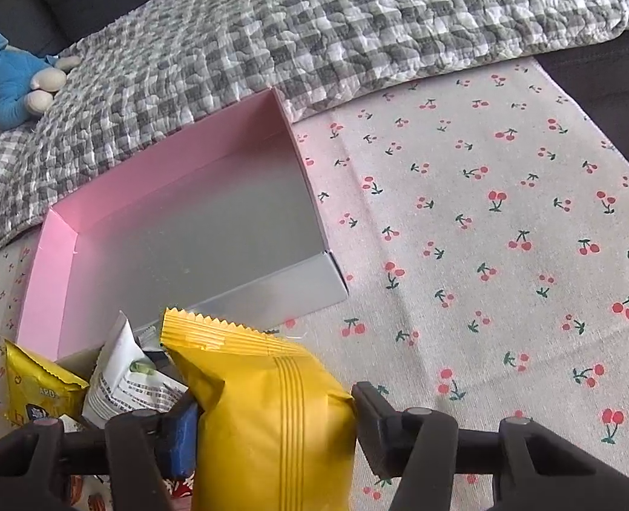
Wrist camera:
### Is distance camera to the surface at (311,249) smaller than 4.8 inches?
No

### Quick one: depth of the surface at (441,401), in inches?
About 8.5 inches from the camera.

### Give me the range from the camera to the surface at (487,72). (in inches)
I'd say 14.2 inches.

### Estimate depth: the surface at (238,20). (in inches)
16.5 inches from the camera.

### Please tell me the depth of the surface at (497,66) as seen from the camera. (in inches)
The surface at (497,66) sits about 14.2 inches away.

